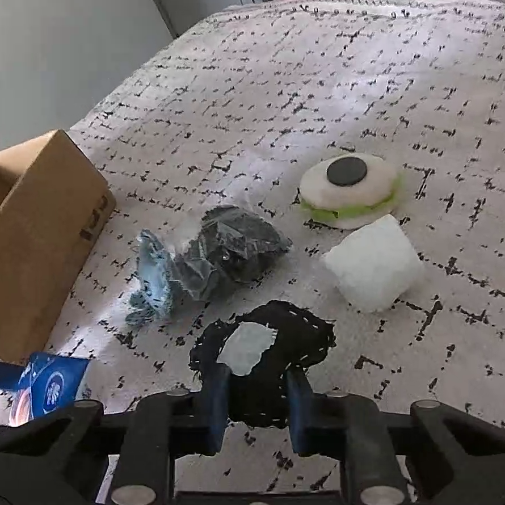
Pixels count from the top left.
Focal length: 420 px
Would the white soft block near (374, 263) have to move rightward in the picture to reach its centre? no
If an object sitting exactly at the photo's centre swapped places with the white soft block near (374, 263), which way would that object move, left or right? right
